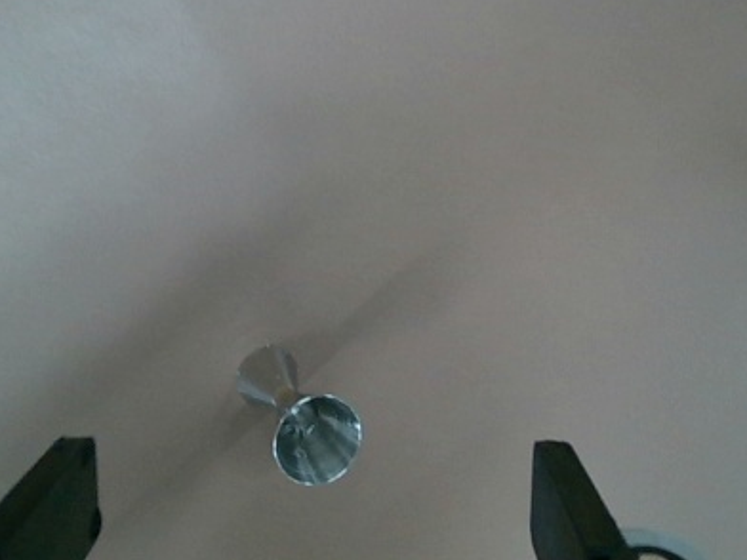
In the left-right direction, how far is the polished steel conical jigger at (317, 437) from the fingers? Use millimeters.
The lateral move that lines the hand up with the polished steel conical jigger at (317, 437) is 15 mm to the left.
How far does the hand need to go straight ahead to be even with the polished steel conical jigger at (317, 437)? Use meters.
Depth-wise, along the approach, the polished steel conical jigger at (317, 437) lies in front of the fingers by 0.216 m.
